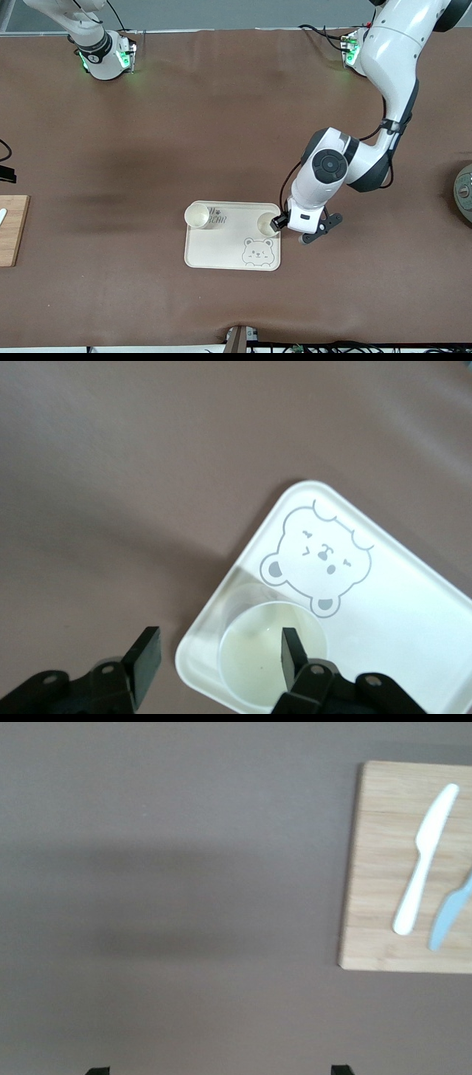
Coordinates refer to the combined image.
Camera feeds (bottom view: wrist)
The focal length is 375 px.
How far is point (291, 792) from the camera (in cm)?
41.1
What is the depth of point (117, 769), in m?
0.397
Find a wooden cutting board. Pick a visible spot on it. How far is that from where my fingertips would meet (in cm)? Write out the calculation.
Where the fingertips would meet: at (220, 1071), depth ≈ 16.4 cm
Wooden cutting board: at (455, 867), depth ≈ 42.8 cm
Ahead = object depth - fingertip depth = 42.8 - 16.4 = 26.4 cm
Right of the fingertips ≈ 25.4 cm
Down from the fingertips ≈ -13.9 cm
Total distance = sqrt(ahead^2 + right^2 + down^2) = sqrt(26.4^2 + 25.4^2 + (-13.9)^2) = 39.2 cm
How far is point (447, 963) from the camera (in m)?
0.461
